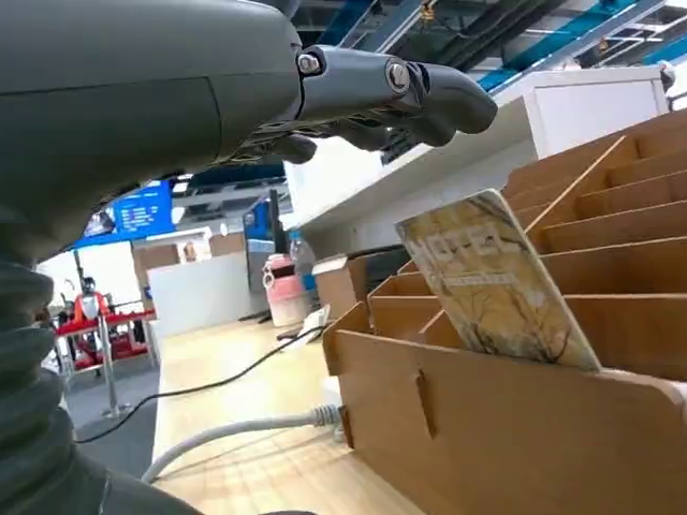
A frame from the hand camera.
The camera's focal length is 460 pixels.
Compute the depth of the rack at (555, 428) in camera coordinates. Roughly 99 millimetres.
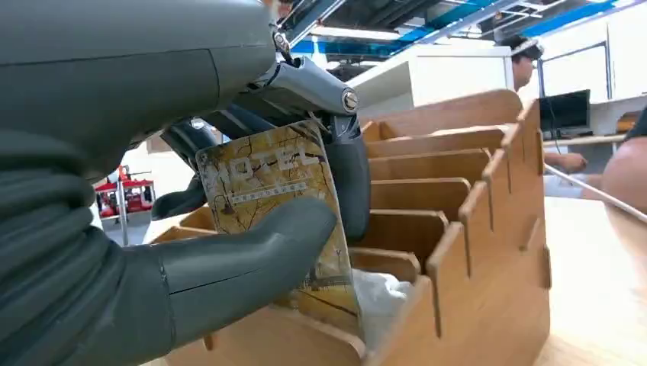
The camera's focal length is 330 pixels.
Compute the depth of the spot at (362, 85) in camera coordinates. Roughly 548 millimetres.
